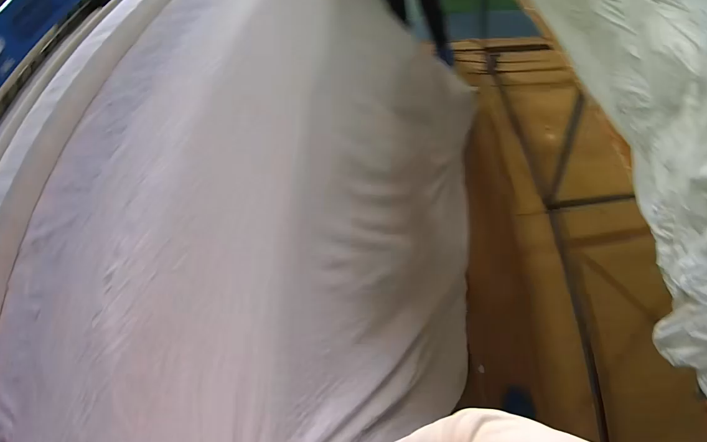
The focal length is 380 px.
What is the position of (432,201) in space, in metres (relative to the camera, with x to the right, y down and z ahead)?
(0.320, -0.081, 1.532)

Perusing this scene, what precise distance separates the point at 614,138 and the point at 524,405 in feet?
3.069

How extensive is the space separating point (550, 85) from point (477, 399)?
224.2 centimetres

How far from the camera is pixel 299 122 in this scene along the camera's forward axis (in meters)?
0.960

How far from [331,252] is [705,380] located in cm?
88.5

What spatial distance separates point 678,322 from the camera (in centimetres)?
51.2

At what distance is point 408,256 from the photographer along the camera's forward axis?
1331mm

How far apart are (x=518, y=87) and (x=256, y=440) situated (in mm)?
2427

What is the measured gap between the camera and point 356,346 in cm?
87.3

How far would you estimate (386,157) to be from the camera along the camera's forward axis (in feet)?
4.418

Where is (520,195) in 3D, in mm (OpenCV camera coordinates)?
(736, -119, 1585)

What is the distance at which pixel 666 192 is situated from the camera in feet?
1.902

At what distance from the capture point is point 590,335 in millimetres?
1267

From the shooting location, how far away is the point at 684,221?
0.522m

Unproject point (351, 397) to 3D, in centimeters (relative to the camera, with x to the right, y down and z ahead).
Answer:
(-1.1, 37.5, 75.4)

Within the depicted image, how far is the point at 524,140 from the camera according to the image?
5.881 ft

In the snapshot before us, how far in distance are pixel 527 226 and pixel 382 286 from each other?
0.751m
